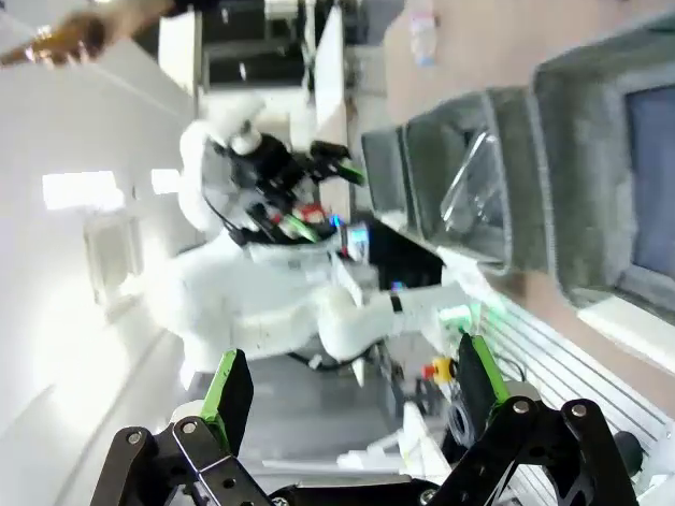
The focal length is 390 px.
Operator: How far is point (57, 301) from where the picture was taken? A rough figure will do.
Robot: about 197 centimetres
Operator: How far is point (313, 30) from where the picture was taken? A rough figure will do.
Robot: about 456 centimetres
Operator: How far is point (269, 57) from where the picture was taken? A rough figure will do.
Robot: about 528 centimetres
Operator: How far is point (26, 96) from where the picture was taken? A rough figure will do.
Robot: about 164 centimetres
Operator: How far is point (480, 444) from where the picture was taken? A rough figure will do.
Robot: about 8 centimetres
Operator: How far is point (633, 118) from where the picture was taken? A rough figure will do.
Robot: about 27 centimetres
